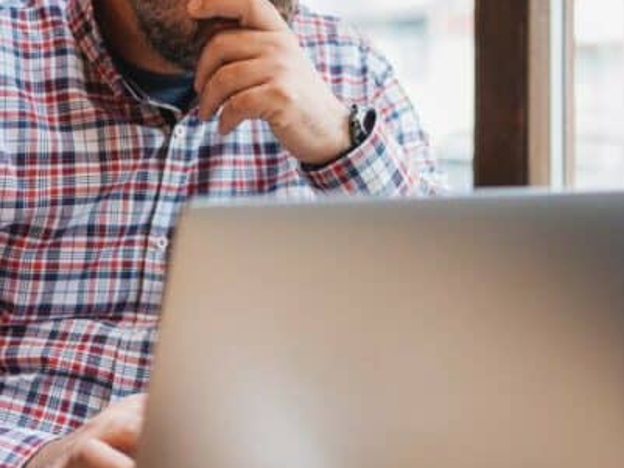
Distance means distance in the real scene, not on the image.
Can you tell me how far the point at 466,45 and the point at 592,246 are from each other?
1733 mm

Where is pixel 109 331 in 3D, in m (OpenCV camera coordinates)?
(-0.23, 0.11, 1.70)

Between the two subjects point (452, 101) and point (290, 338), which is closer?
point (290, 338)

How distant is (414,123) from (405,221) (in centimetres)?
113

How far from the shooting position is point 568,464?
3.22 ft

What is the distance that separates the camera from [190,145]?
5.83 ft

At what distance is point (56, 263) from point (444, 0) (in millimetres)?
1258

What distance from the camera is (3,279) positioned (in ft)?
5.58

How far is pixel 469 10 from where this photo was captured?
102 inches

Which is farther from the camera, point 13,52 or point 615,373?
point 13,52

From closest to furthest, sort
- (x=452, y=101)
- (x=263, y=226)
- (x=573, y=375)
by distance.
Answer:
(x=263, y=226), (x=573, y=375), (x=452, y=101)

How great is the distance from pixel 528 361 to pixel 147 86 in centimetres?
97

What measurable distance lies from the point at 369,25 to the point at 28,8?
1.35m

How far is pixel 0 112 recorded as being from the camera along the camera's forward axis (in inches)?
66.7

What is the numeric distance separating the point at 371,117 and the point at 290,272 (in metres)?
0.91

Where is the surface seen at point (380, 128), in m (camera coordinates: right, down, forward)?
(0.08, -0.12, 1.69)

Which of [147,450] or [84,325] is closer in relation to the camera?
[147,450]

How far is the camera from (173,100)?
70.6 inches

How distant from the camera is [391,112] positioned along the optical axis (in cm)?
195

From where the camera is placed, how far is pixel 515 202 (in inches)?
34.7

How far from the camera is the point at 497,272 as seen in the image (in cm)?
88

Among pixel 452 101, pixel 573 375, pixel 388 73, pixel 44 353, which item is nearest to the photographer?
pixel 573 375

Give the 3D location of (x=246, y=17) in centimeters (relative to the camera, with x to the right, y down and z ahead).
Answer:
(-7, -24, 165)
